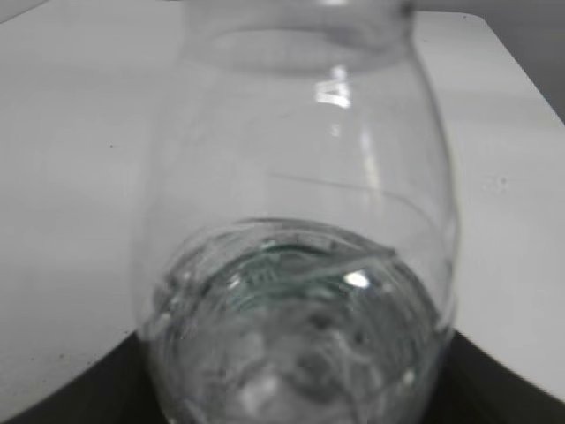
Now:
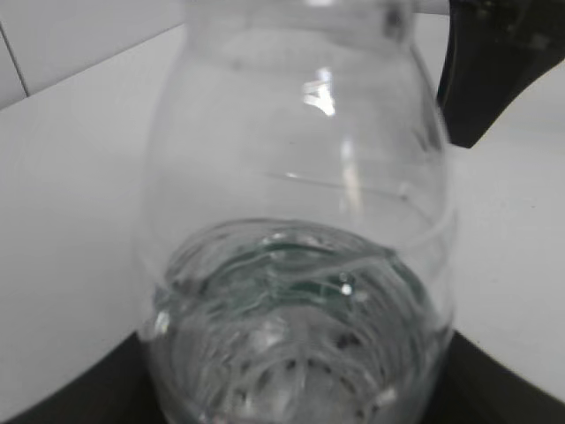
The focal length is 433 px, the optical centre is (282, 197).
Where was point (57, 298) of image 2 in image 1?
out of view
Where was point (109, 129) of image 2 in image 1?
out of view
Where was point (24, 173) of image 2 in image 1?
out of view
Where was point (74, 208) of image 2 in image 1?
out of view
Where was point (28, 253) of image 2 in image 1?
out of view
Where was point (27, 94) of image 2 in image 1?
out of view
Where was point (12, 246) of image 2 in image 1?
out of view
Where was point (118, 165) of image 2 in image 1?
out of view
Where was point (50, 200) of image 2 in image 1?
out of view
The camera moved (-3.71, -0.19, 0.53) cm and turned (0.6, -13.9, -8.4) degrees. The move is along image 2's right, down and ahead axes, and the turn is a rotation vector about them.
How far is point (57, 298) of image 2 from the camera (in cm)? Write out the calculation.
Match in image 1: out of view, so can't triangulate
Estimated depth ≈ 21.1 cm
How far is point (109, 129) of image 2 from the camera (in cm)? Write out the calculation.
Match in image 1: out of view, so can't triangulate
Estimated depth ≈ 34.6 cm
